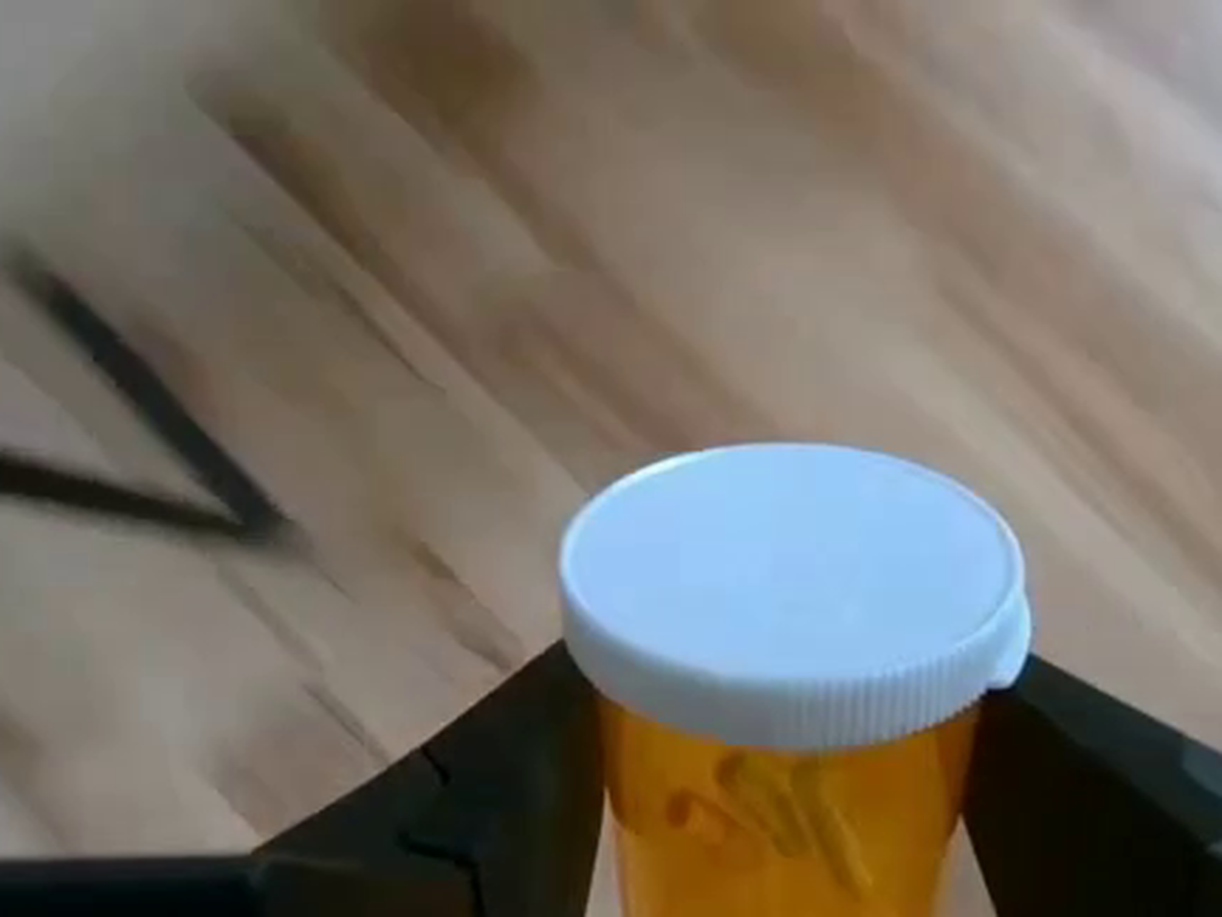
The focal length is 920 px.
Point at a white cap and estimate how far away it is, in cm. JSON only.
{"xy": [797, 574], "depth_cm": 8.4}
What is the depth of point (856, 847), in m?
0.084
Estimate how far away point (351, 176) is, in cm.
30.0
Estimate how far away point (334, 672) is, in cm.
26.5
